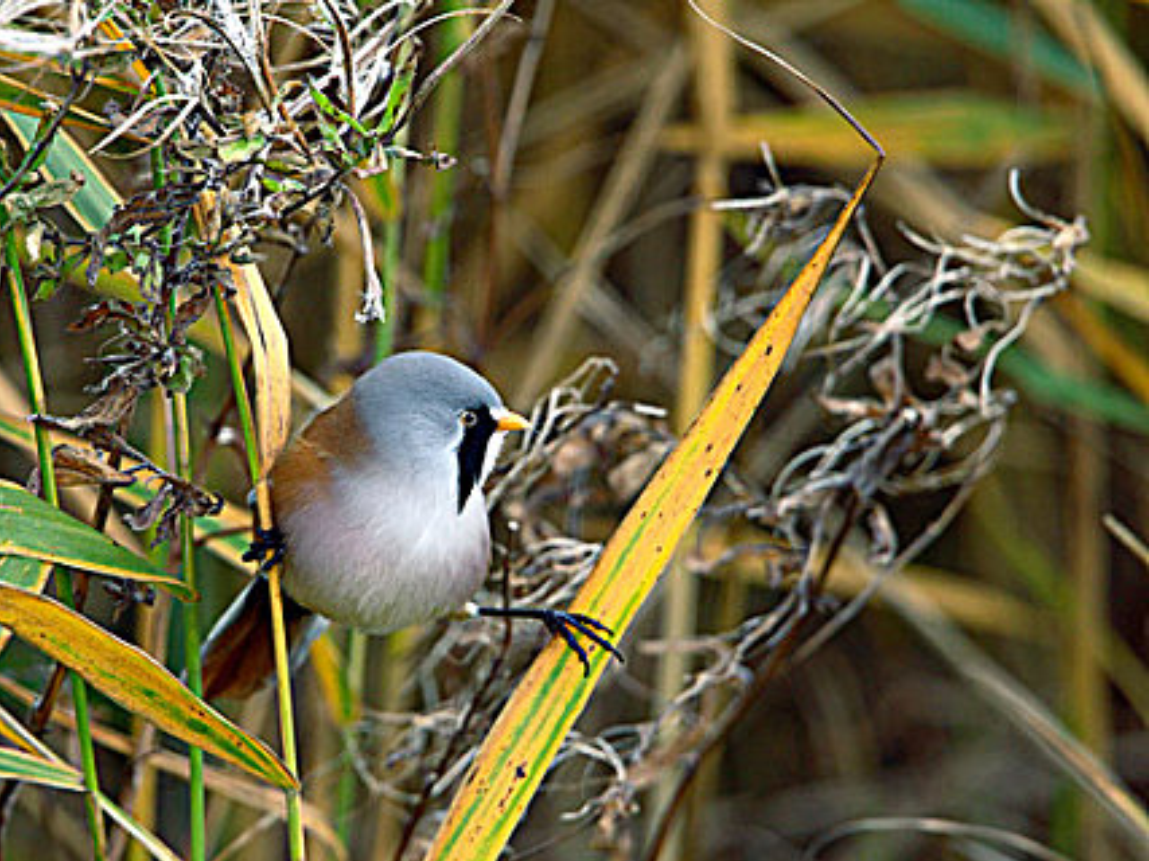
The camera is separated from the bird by 545mm.
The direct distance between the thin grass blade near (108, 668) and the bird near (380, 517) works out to 104mm.
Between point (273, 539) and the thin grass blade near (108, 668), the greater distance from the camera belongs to point (273, 539).
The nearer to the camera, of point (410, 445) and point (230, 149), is point (230, 149).
